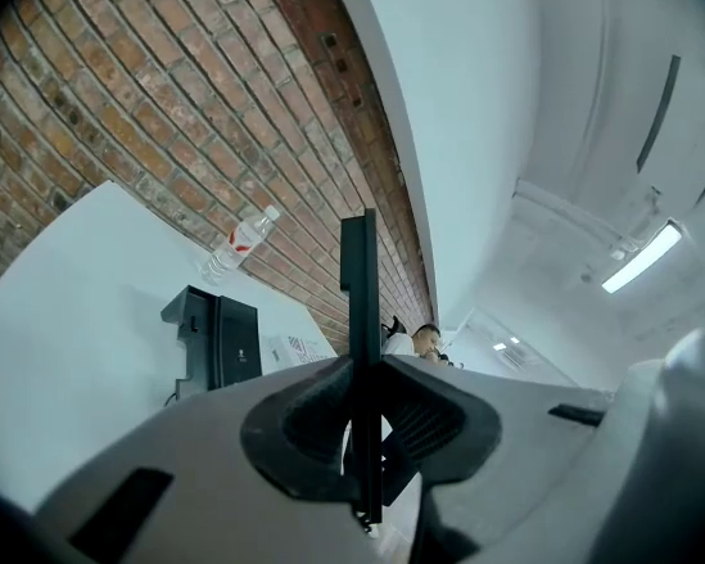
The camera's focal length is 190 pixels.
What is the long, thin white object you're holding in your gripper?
The long, thin object in my gripper is black, not white, and I'm not sure what it is.

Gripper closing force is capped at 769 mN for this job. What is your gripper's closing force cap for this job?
769 mN

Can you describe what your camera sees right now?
My gripper is holding a long, thin black object upright in front of a white table. A clear plastic bottle and a black device sit on the table, beside a brick wall. In the background there is a person with short dark hair, and a bright light hangs from the white ceiling.

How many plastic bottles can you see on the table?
Just one

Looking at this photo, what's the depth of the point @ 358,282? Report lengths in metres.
Roughly 0.11 meters

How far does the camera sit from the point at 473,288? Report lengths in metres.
Roughly 2.89 meters

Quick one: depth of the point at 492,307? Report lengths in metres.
Roughly 2.66 meters

